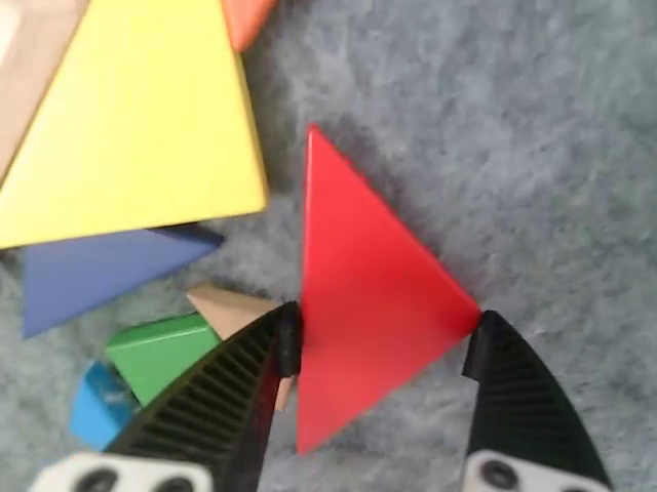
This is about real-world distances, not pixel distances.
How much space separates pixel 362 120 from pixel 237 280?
0.189 feet

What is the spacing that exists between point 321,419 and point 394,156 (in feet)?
0.259

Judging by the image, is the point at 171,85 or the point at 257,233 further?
the point at 257,233

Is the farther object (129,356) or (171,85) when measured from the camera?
(129,356)

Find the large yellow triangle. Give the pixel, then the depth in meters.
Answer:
[144, 123], 0.100 meters

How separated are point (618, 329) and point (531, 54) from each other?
84 millimetres

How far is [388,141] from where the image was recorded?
111mm

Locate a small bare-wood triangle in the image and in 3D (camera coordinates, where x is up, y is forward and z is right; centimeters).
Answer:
[231,306], at (-1.9, 13.2, -2.6)

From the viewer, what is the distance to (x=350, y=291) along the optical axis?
11.5 cm

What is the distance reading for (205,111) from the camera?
0.322 feet

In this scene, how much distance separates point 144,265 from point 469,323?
86 mm

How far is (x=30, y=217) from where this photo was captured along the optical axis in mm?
112

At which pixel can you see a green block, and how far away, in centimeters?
(160, 354), 13.8 centimeters

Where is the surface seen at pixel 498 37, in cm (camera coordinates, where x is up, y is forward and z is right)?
(4.3, 9.8, 3.7)

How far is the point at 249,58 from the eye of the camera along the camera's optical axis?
10.4 cm

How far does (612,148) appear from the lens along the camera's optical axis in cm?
10.8

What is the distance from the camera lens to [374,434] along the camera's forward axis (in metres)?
0.161

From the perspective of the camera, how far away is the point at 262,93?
0.351 ft

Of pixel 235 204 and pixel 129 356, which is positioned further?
pixel 129 356

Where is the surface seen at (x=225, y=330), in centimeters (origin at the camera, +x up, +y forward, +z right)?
(-2.6, 13.4, -2.8)

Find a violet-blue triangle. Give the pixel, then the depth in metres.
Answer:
(91, 272), 0.126 metres

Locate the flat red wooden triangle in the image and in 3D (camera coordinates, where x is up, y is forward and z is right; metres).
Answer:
(359,278), at (-0.009, 0.113, 0.009)
